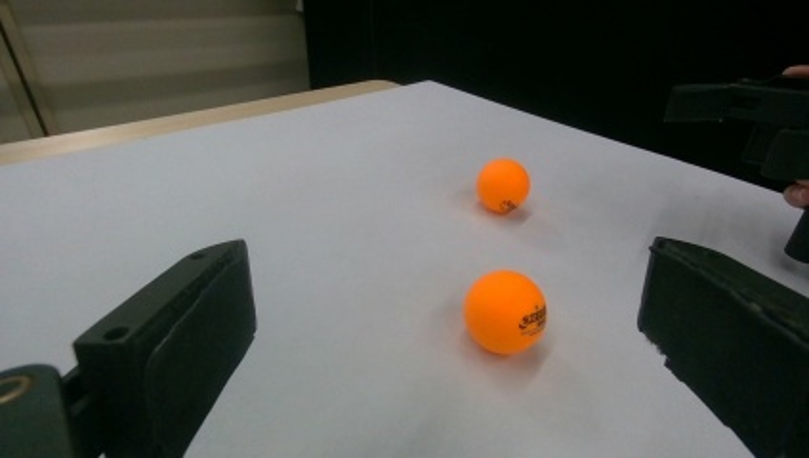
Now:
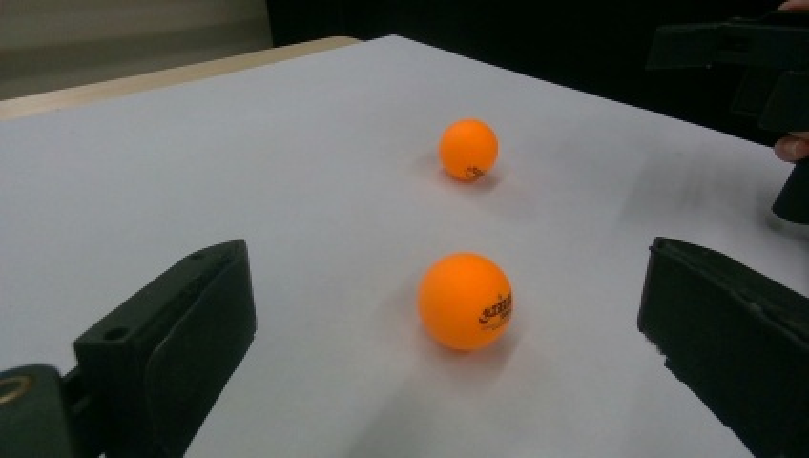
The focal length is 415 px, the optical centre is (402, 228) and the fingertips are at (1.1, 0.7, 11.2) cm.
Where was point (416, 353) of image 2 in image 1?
[460, 357]
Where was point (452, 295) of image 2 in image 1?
[495, 304]
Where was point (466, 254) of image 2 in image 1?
[506, 272]
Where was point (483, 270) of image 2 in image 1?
[522, 284]
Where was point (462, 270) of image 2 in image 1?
[504, 283]
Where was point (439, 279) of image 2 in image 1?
[483, 291]
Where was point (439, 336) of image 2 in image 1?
[482, 341]
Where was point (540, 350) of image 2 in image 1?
[570, 358]
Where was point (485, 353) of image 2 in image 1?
[522, 358]
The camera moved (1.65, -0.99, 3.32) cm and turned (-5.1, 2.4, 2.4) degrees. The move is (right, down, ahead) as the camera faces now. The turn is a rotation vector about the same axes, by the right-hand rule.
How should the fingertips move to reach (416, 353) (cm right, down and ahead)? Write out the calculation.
Match in image 1: (460, 357)
Lens distortion: small
Without the rotation = (460, 357) rotated by (5.1, -2.4, -2.4) degrees = (446, 315)
Shift in y = 315 - 353 = -38 px
Pixels from centre = 315 - 228 = 87 px
Depth = (focal length * move down - pixels from centre * move ahead) / shift = (415 * (-0.99) - 87 * 3.32) / (-38) = (-410.85 - 288.84) / (-38) = -699.69 / (-38) = 18.4 cm
Right of the camera = (x - centre x) * depth / focal length = (416 - 402) * 18.4 / 415 = 0.6 cm
Down from the camera = (y - centre y) * depth / focal length = (353 - 228) * 18.4 / 415 = 5.5 cm
From the fingertips = (right, down, depth) - fingertips = (0.6, 5.5, 18.4) - (1.1, 0.7, 11.2) = (-0.5, 4.8, 7.2) cm
Between the fingers? no
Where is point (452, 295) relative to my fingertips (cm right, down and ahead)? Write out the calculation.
Match in image 1: (495, 304)
Lens distortion: small
Without the rotation = (495, 304) rotated by (5.1, -2.4, -2.4) degrees = (478, 262)
Shift in y = 262 - 295 = -33 px
Pixels from centre = 262 - 228 = 34 px
Depth = (focal length * move down - pixels from centre * move ahead) / shift = (415 * (-0.99) - 34 * 3.32) / (-33) = (-410.85 - 112.88) / (-33) = -523.73 / (-33) = 15.9 cm
Right of the camera = (x - centre x) * depth / focal length = (452 - 402) * 15.9 / 415 = 1.9 cm
Down from the camera = (y - centre y) * depth / focal length = (295 - 228) * 15.9 / 415 = 2.6 cm
From the fingertips = (right, down, depth) - fingertips = (1.9, 2.6, 15.9) - (1.1, 0.7, 11.2) = (0.8, 1.9, 4.7) cm
Between the fingers? no
